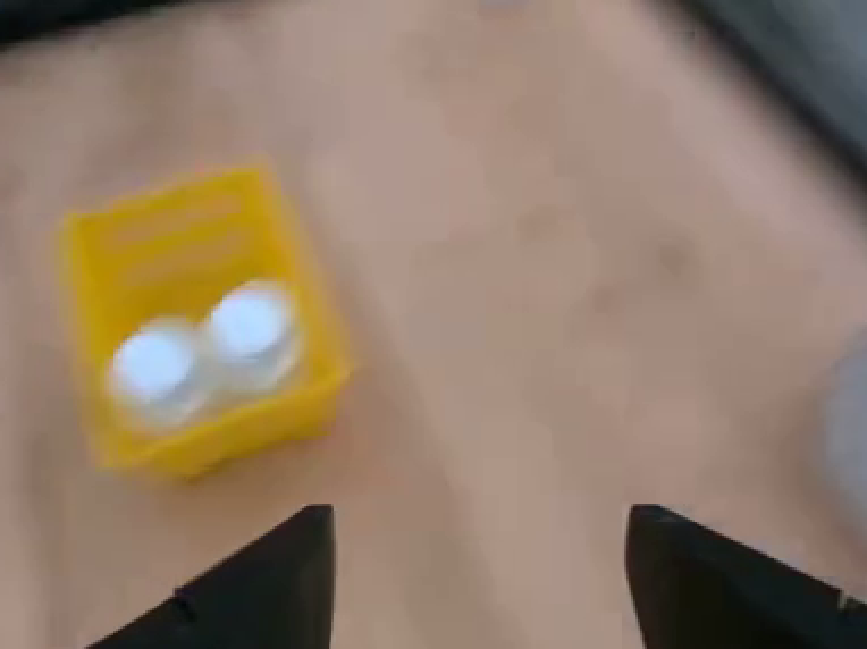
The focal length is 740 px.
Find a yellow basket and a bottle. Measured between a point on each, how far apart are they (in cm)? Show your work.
Yellow basket: at (180, 243), depth ≈ 41.2 cm
Bottle: at (250, 332), depth ≈ 31.8 cm
Gap in the image plane ≈ 8.4 cm
Depth gap = 41.2 - 31.8 = 9.4 cm
Straight-line distance = √(gap in the image plane² + depth gap²) = √(8.4² + 9.4²) = 12.6 cm
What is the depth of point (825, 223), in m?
0.432
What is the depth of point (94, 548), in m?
0.350
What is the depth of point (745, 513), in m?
0.348
